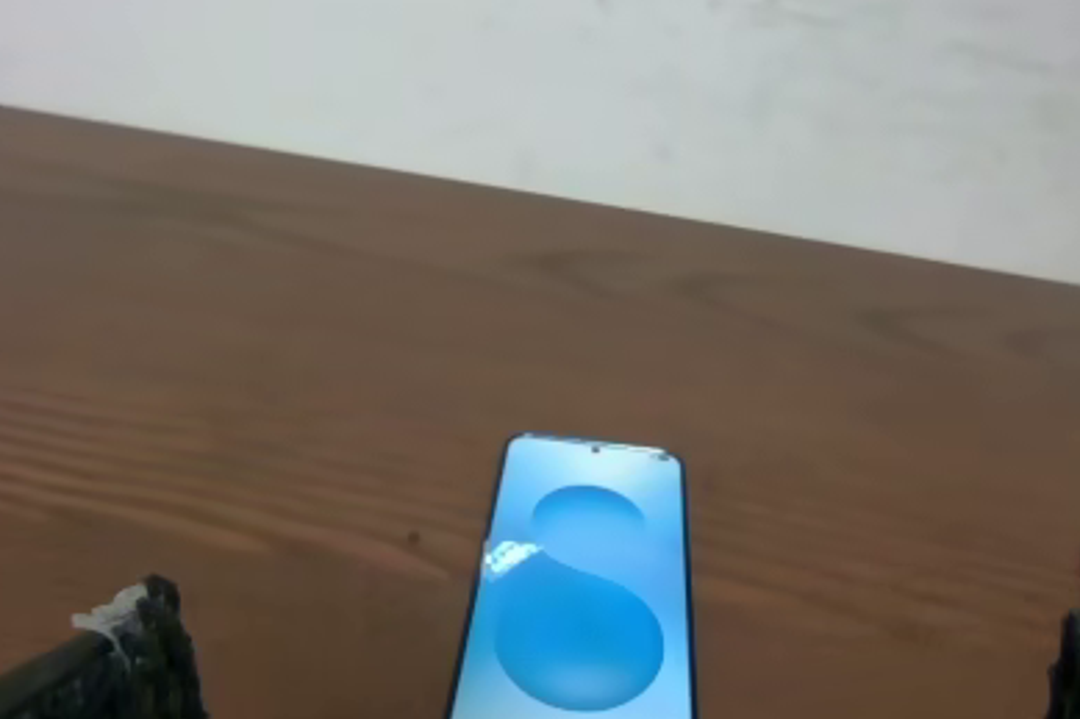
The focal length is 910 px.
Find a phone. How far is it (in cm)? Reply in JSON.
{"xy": [573, 709], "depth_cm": 26.9}
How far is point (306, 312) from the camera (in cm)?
44.1
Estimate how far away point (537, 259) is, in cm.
52.8
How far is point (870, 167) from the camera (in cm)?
59.2
